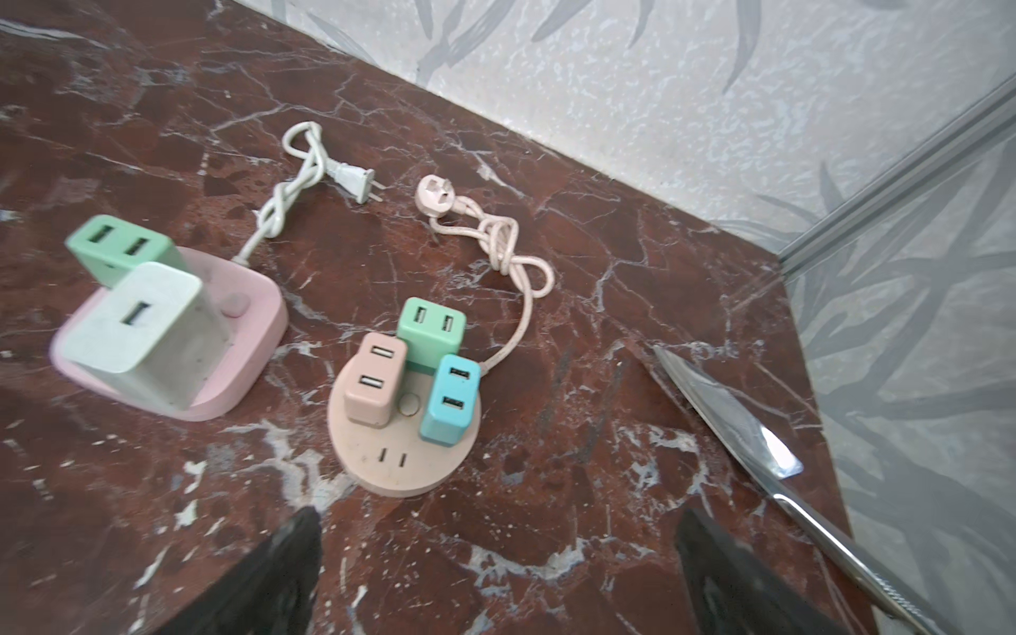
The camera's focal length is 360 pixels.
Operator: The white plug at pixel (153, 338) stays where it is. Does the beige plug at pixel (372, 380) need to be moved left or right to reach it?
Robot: left
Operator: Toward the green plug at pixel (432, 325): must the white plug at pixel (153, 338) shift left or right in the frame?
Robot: right
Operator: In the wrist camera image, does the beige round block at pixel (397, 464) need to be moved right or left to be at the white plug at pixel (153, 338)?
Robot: left
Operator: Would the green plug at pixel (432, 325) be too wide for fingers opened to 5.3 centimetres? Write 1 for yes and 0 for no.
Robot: 0
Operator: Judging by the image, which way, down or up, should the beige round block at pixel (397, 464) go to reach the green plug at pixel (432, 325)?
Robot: up
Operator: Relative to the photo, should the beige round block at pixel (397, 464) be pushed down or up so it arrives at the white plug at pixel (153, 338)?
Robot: up
